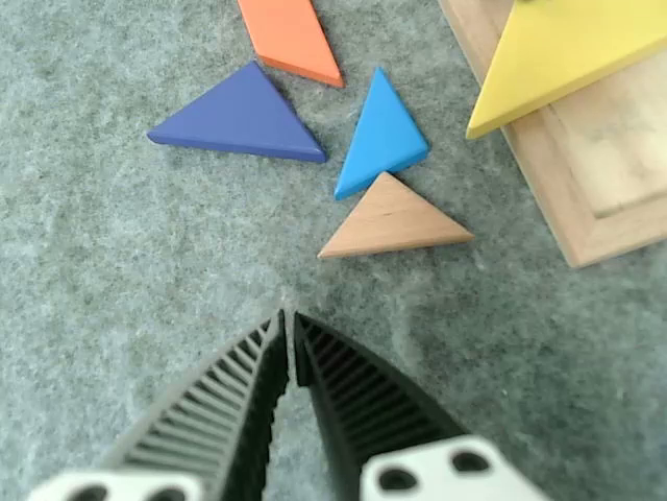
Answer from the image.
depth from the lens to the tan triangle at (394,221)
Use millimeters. 144 millimeters
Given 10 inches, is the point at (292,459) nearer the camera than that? Yes
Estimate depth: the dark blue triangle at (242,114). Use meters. 0.160 meters
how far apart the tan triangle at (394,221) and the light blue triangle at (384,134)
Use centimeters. 3.0 centimeters
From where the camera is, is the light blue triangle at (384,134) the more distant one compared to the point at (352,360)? Yes
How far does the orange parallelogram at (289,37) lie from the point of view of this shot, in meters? 0.168 meters
